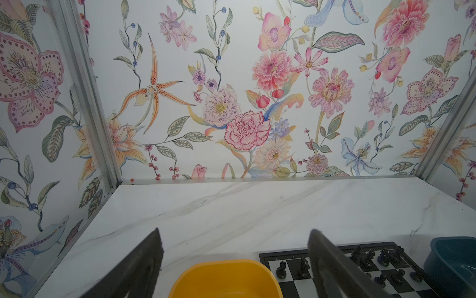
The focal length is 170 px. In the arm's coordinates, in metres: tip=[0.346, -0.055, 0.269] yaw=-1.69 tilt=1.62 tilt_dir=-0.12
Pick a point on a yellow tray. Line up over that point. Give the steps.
Yellow tray: at (223, 268)
Spot straight below the gripper: below the picture
Gap right in the picture ≈ -0.004 m
Gap up in the picture ≈ 0.111 m
Picture right, in the arm's axes = (cos(yaw), sin(yaw)) = (cos(-1.69), sin(-1.69)) = (-0.119, -0.993)
Picture up, in the arm's axes = (-sin(yaw), cos(yaw)) = (0.993, -0.119)
Move = gap right · picture right + gap up · picture up = -0.004 · (-0.119, -0.993) + 0.111 · (0.993, -0.119) = (0.111, -0.009) m
Target = tip + move = (0.346, -0.055) + (0.111, -0.009) = (0.457, -0.064) m
Distance to move = √(0.111² + (-0.009)²) = 0.111 m
Lined up before moving (within 0.02 m)? 0.111 ≥ 0.02, so no
